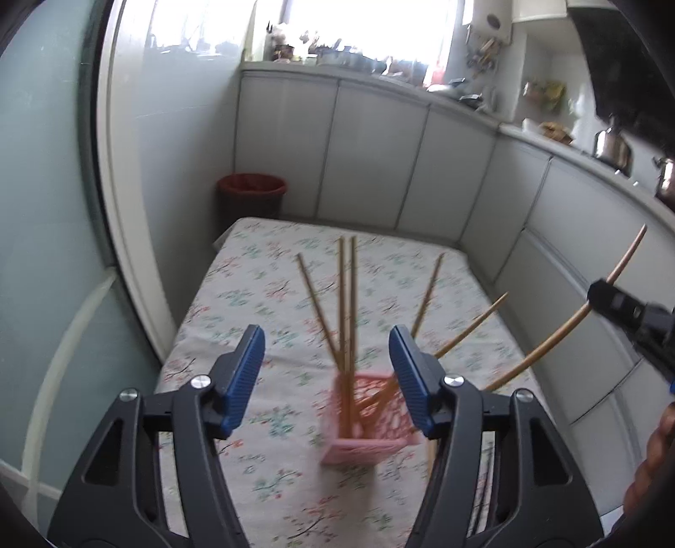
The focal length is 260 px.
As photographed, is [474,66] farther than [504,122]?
Yes

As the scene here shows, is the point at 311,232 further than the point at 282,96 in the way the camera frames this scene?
No

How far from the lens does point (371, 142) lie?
0.995m

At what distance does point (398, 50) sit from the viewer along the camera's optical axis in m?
1.144

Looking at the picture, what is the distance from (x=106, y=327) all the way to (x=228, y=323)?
0.182 meters

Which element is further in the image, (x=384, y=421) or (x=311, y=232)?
(x=311, y=232)

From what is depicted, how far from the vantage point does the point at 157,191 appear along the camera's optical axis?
0.459 metres

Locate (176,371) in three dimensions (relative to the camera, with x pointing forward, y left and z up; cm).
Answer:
(27.5, 19.3, -13.7)

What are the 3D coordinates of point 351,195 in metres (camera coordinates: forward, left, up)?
(1.137, -0.112, 0.315)

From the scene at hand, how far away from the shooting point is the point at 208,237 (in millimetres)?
858

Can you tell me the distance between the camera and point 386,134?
3.197ft

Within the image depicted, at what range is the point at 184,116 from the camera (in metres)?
0.490

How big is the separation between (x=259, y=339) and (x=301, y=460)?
0.211m

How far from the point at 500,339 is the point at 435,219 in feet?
3.021

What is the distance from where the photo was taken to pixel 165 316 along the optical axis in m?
0.353

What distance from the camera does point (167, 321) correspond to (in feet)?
1.188

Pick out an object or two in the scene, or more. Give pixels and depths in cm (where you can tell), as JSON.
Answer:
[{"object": "pink openwork holder", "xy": [371, 415], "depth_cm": 22.2}, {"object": "flowered tablecloth", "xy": [262, 269], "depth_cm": 47.0}, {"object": "red liner", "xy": [251, 185]}]

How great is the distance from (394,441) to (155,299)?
13.77 inches
